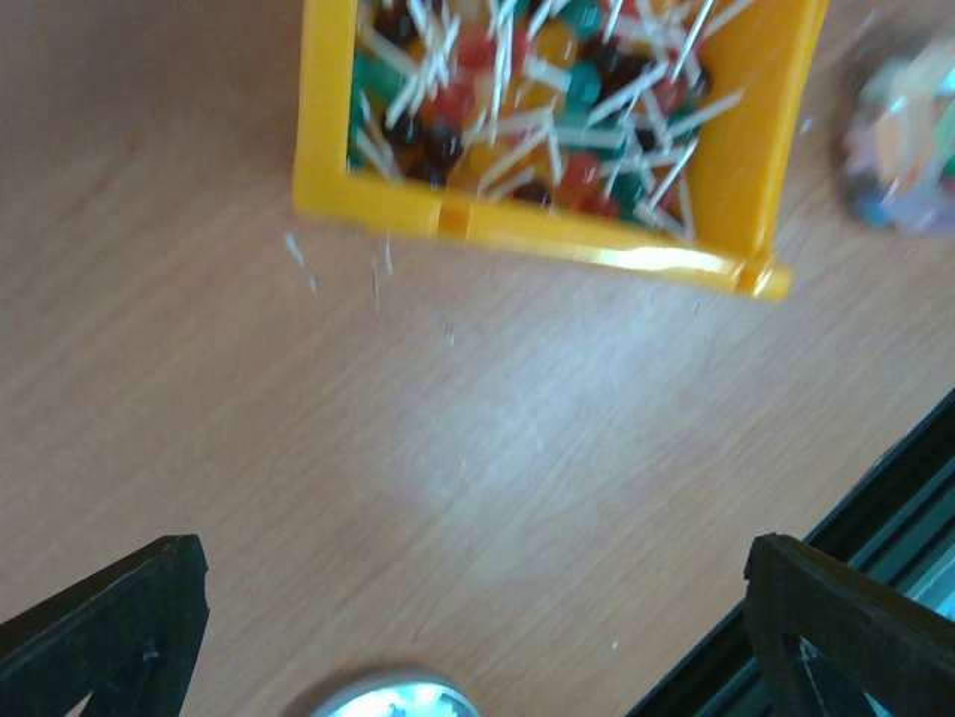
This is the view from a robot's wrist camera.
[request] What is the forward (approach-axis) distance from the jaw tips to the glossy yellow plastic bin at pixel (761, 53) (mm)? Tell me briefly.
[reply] Around 156 mm forward.
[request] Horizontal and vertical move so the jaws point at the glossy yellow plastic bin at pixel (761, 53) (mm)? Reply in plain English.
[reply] 99 mm to the right and 84 mm up to line up with the glossy yellow plastic bin at pixel (761, 53).
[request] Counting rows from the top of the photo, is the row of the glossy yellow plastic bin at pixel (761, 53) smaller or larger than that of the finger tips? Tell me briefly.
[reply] The row number is smaller for the glossy yellow plastic bin at pixel (761, 53).
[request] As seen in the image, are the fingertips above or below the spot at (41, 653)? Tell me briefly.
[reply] In the image, the fingertips are above the spot at (41, 653).
